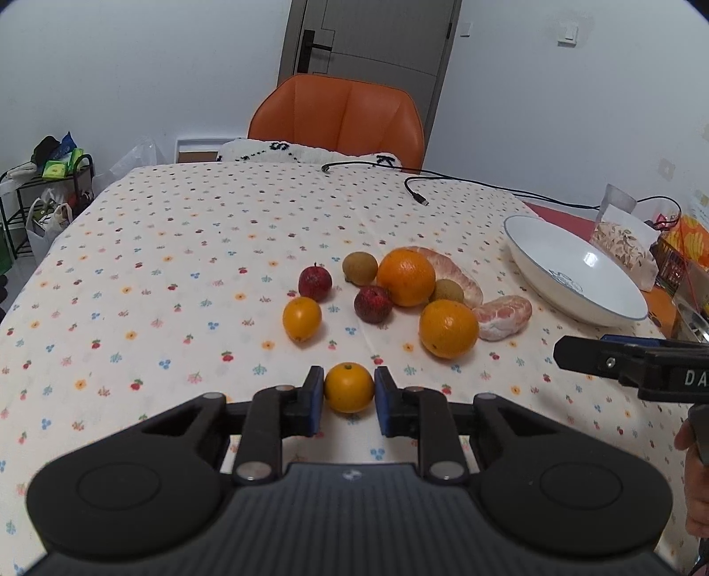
- the small orange citrus fruit at (449,328) width: 0.04 meters
- closest between the white bowl at (572,274) and the small orange citrus fruit at (449,328): the small orange citrus fruit
- spatial distance the small orange citrus fruit at (449,328) to the white bowl at (572,274): 0.28 meters
